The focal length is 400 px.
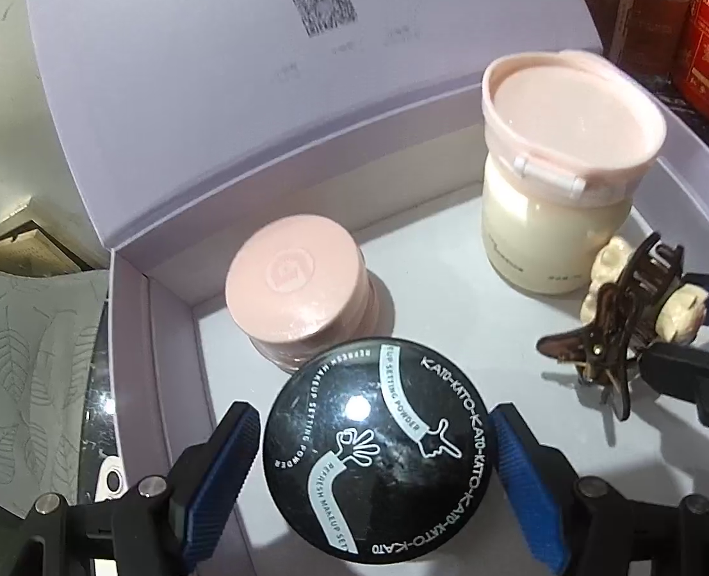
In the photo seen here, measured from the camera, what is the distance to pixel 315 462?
96 millimetres

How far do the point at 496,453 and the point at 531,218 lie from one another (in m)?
0.068

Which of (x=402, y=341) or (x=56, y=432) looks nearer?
(x=402, y=341)

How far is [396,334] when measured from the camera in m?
0.149

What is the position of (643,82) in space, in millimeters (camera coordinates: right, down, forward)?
(166, -123, 160)

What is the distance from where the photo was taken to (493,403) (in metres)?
0.129

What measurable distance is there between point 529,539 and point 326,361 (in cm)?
7.0

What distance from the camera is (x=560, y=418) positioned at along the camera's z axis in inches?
4.73

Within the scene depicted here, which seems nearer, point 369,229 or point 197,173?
point 197,173

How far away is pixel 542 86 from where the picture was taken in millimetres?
97

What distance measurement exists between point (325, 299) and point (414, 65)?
0.264 feet

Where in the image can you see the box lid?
[285,18]

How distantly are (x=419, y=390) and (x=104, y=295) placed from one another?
27.33 inches

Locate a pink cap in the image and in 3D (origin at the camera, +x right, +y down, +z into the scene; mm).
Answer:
(567, 159), at (51, -32, 81)

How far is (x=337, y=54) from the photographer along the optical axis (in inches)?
4.19

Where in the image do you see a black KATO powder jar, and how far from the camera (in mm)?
(378, 450), 94 mm

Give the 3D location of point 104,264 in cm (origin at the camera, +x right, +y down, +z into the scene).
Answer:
(-51.3, -5.0, 68.7)

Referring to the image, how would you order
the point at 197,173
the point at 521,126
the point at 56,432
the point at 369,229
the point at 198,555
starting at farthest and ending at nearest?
the point at 56,432
the point at 369,229
the point at 197,173
the point at 521,126
the point at 198,555

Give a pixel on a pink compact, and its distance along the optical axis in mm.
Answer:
[295, 290], 129 mm

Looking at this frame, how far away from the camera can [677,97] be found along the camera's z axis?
0.166m

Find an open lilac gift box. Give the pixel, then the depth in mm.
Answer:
[157,300], 152 mm

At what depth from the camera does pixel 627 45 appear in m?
0.125
